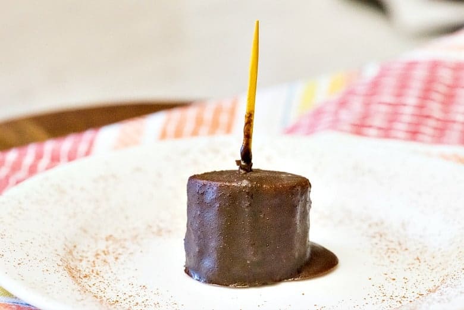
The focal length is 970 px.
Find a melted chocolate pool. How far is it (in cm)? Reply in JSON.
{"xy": [317, 263], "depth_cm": 25.3}
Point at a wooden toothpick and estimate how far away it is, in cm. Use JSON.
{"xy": [250, 106], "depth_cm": 24.7}
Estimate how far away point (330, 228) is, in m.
0.284
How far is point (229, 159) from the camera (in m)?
0.321
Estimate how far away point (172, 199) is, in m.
0.303
